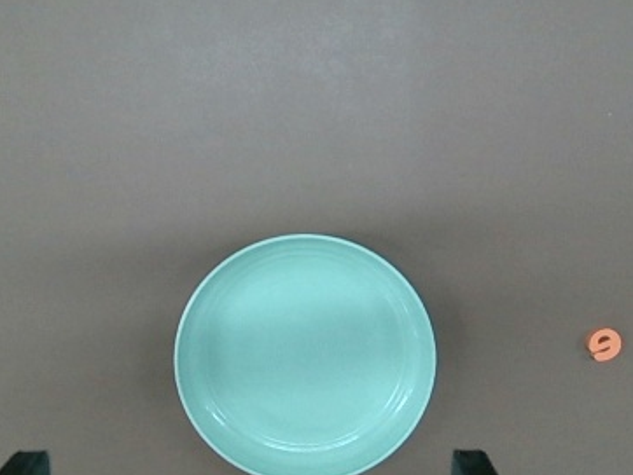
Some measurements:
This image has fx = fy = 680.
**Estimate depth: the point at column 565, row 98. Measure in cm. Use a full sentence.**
Seen from the camera, the point at column 565, row 98 lies at a depth of 51.4 cm.

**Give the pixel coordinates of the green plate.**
column 306, row 358

